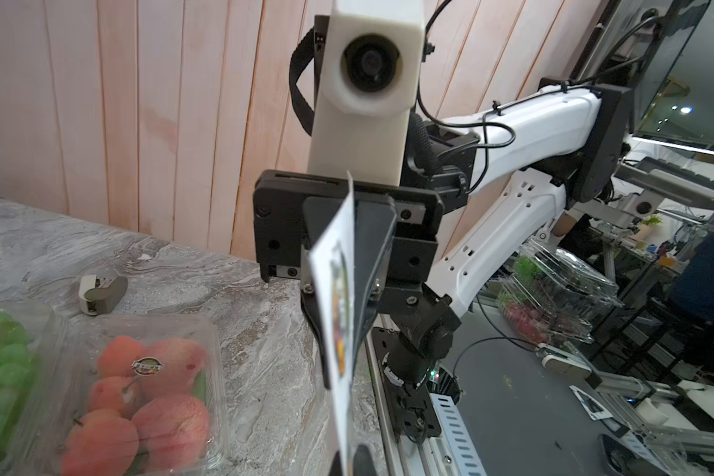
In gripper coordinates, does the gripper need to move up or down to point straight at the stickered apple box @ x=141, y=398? Down.
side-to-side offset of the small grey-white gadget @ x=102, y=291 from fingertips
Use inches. 12.7 in left.
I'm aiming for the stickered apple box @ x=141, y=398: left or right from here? Left.
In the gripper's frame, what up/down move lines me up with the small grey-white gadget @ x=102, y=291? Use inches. 4.0 in down.
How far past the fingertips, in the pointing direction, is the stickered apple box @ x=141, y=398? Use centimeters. About 14.7 cm.
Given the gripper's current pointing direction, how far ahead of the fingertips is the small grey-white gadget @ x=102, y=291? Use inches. About 11.4 in.
